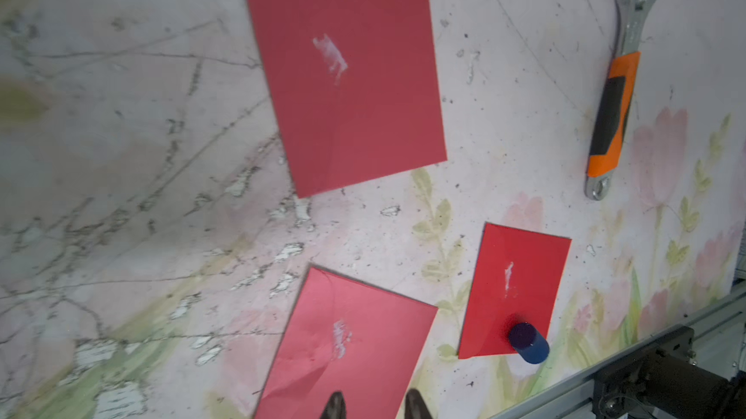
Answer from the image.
Which vertical edge of the frame is the closest one to the red envelope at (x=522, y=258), left or right?

right

To measure how far the red envelope is from the gripper, holding the tape's zero end at the red envelope, which way would the tape run as seen from the camera, right or left?

left

